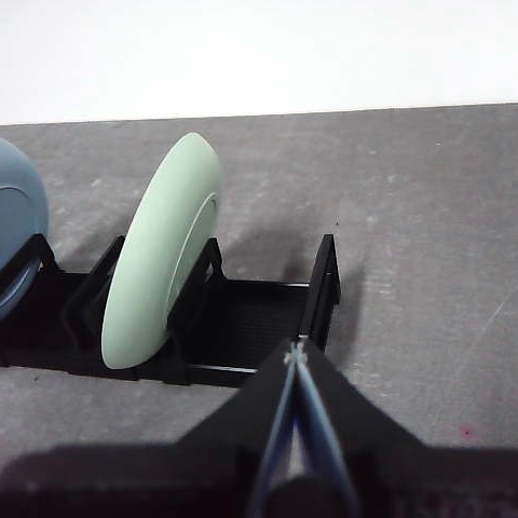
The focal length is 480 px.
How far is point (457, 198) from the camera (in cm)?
56.9
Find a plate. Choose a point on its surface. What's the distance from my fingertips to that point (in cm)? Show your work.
Where the fingertips would meet: at (296, 351), depth: about 13.4 cm
Plate: at (174, 221), depth: about 32.1 cm
Forward = object depth - fingertip depth = 32.1 - 13.4 = 18.7 cm
Right of the fingertips: about -8.1 cm
Down from the fingertips: about -5.0 cm
Total distance = sqrt(forward^2 + right^2 + down^2) = sqrt(18.7^2 + (-8.1)^2 + (-5.0)^2) = 21.0 cm
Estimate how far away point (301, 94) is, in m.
0.785
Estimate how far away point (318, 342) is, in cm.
40.6
